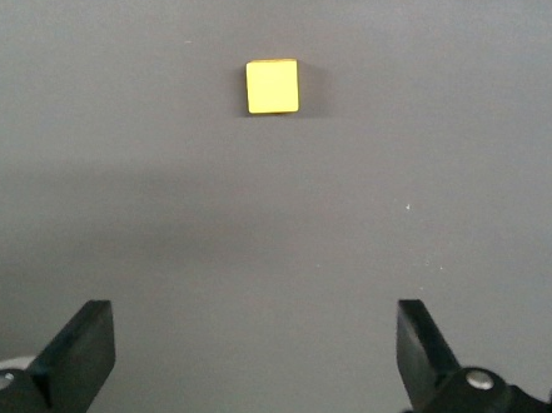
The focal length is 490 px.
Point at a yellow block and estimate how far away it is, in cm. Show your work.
Position in the image: (272, 84)
Edges: (271, 60), (273, 113)
Size in the image = √((273 − 271)² + (113 − 60)²) = 53 px
Real size ≈ 5.2 cm
Depth = focal length × real size ÷ size in the image = 490 × 5.2 ÷ 53 = 48.1 cm
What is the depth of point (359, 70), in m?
0.528
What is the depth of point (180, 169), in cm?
55.9
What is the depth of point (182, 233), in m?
0.576
